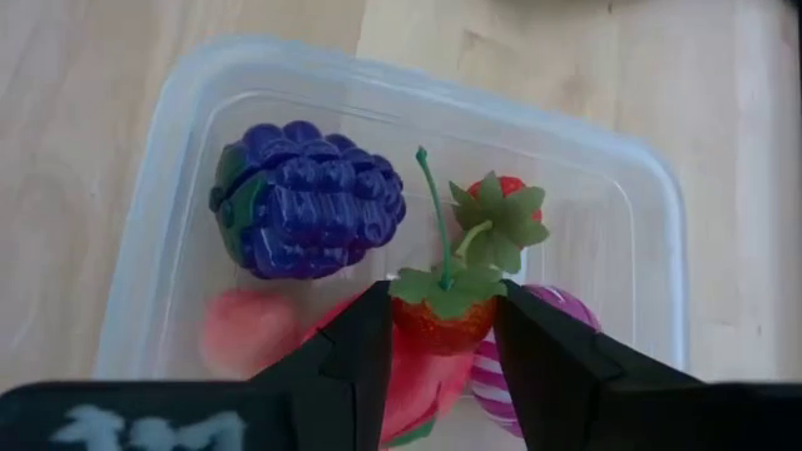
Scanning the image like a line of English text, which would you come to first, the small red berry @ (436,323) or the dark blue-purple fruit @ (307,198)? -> The dark blue-purple fruit.
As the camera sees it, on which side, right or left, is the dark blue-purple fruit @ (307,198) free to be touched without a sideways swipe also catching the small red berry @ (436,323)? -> Left.
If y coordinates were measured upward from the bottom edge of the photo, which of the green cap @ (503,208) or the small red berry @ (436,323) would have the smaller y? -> The small red berry.
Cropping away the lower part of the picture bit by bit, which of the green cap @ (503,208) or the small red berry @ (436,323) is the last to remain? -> The green cap.
